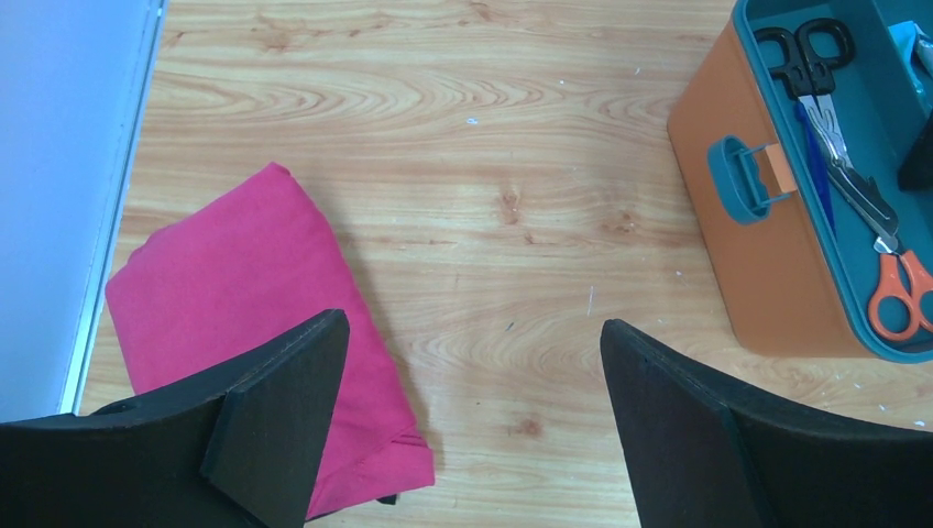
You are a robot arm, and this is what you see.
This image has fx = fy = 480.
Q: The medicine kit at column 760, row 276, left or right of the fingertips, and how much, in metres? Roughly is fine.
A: For the medicine kit at column 760, row 276: 0.18m right.
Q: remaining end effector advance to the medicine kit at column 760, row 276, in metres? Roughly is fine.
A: Roughly 0.11m.
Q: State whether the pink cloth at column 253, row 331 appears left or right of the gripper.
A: Left.
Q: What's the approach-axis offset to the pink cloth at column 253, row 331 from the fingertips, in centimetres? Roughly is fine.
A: Roughly 9cm ahead of the tips.
